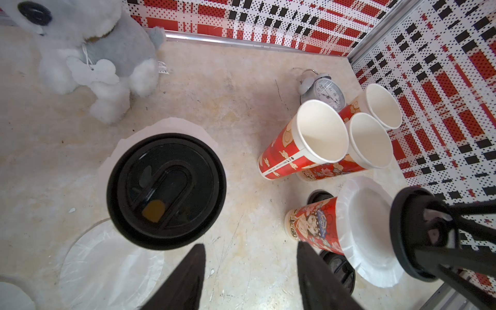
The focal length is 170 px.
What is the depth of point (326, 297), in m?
0.06
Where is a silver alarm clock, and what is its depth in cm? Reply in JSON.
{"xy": [317, 87], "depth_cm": 45.9}
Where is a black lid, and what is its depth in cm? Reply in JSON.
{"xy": [166, 188], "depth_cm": 13.4}
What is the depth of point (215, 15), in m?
0.45
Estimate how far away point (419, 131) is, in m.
0.56
